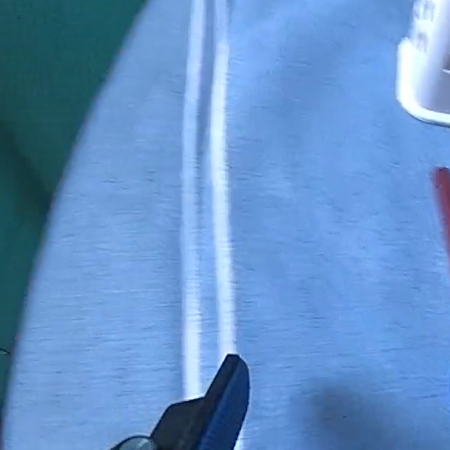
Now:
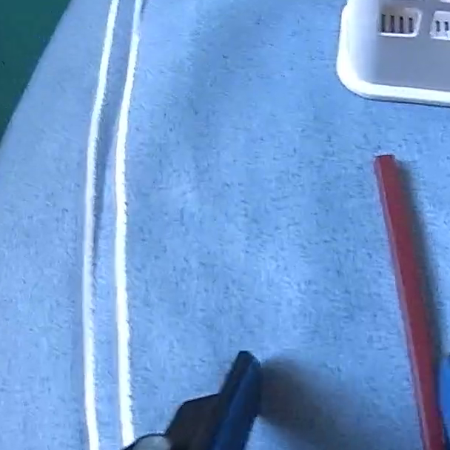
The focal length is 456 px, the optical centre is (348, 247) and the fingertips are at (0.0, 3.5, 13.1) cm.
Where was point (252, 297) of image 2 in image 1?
[339, 268]
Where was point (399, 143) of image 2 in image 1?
[449, 159]
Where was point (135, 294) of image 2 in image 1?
[238, 259]
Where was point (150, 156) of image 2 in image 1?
[247, 148]
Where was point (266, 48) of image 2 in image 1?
[343, 70]
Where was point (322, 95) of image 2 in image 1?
[390, 114]
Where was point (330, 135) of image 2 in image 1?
[397, 148]
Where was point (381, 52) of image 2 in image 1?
[441, 85]
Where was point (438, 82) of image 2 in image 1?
out of view
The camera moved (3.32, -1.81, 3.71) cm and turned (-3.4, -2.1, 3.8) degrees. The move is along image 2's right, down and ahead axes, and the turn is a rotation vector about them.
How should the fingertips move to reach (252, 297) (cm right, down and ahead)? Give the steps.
In image 1: (339, 268)
Lens distortion: small
Without the rotation = (339, 268) rotated by (3.4, 2.1, -3.8) degrees = (356, 241)
Parallax in x = 356 − 252 = 104 px
Pixels from centre = 356 − 348 = 8 px
Depth = (focal length × move right − pixels from centre × move ahead) / parallax = (456 × 3.32 − 8 × 3.71) / 104 = (1513.92 − 29.68) / 104 = 1484.24 / 104 = 14.3 cm
Right of the camera = (x − centre x) × depth / focal length = (252 − 348) × 14.3 / 456 = -3.0 cm
Down from the camera = (y − centre y) × depth / focal length = (297 − 247) × 14.3 / 456 = 1.6 cm
From the fingertips = (right, down, depth) − fingertips = (-3.0, 1.6, 14.3) − (0.0, 3.5, 13.1) = (-3.0, -1.9, 1.2) cm
Between the fingers? no
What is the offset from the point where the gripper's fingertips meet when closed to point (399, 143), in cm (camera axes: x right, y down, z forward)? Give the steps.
In image 1: (449, 159)
Lens distortion: small
Without the rotation = (449, 159) rotated by (3.4, 2.1, -3.8) degrees = (461, 122)
Parallax in x = 461 − 399 = 62 px
Pixels from centre = 461 − 348 = 113 px
Depth = (focal length × move right − pixels from centre × move ahead) / parallax = (456 × 3.32 − 113 × 3.71) / 62 = (1513.92 − 419.23) / 62 = 1094.69 / 62 = 17.7 cm
Right of the camera = (x − centre x) × depth / focal length = (399 − 348) × 17.7 / 456 = 2.0 cm
Down from the camera = (y − centre y) × depth / focal length = (143 − 247) × 17.7 / 456 = -4.0 cm
From the fingertips = (right, down, depth) − fingertips = (2.0, -4.0, 17.7) − (0.0, 3.5, 13.1) = (2.0, -7.5, 4.6) cm
Between the fingers? no
